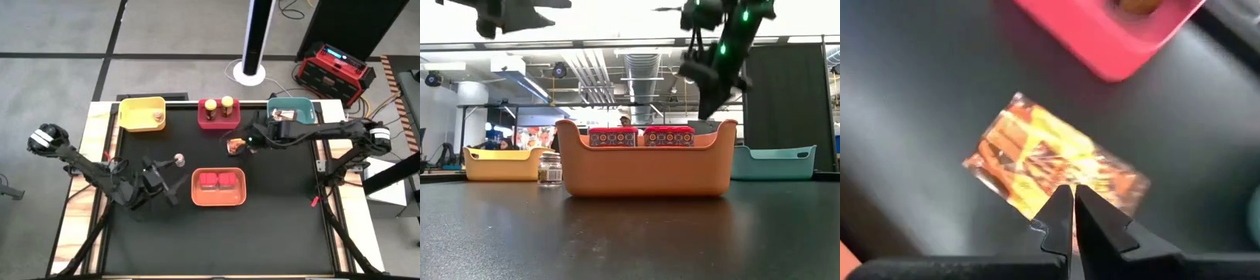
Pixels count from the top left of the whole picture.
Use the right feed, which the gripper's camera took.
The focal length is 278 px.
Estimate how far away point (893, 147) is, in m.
0.22
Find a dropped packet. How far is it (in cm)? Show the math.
Location: (1055, 166)
Edge pixels: (1028, 218), (1084, 134)
Apparent span = sqrt((1084 - 1028)**2 + (218 - 134)**2) = 101 px
True span ~ 8.3 cm
Distance from the camera = focal length * true span / apparent span = 278 * 8.3 / 101 = 22.8 cm
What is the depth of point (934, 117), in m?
0.23
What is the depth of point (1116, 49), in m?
0.19
